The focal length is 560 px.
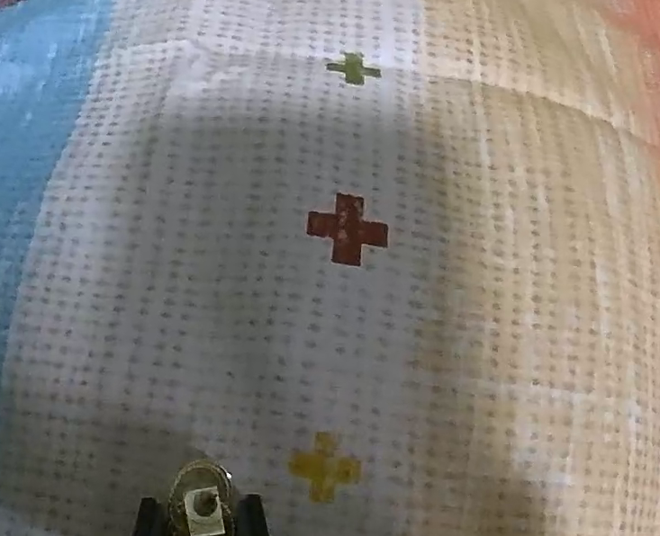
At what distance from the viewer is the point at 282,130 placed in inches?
6.08

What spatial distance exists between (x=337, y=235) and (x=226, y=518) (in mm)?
74

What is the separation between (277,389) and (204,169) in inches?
2.51

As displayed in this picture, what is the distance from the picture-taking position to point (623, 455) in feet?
0.41

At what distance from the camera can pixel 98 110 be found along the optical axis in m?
0.16

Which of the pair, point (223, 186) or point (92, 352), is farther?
point (223, 186)

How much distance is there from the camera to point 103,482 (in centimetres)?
11.2

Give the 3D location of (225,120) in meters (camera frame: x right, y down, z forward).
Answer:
(-0.028, -0.044, 0.155)

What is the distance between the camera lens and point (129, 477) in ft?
0.37

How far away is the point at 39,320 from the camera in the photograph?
0.421 feet

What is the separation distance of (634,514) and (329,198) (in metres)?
0.12

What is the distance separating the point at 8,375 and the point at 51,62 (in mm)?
113

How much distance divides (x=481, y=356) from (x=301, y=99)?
0.288 feet

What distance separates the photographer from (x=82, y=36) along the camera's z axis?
17.3 cm

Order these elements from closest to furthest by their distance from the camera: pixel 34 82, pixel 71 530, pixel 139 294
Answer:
pixel 71 530 → pixel 139 294 → pixel 34 82

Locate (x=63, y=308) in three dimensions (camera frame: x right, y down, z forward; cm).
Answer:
(-6.8, 0.9, 13.0)

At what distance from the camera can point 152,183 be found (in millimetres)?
145

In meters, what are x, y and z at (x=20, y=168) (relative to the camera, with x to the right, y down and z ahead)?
(-0.091, -0.034, 0.148)

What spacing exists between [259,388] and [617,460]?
9.5cm

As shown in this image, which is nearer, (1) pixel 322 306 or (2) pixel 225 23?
(1) pixel 322 306

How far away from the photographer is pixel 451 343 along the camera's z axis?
0.433 ft

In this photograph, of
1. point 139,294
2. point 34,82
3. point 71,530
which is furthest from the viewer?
point 34,82

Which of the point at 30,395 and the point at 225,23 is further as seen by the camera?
the point at 225,23
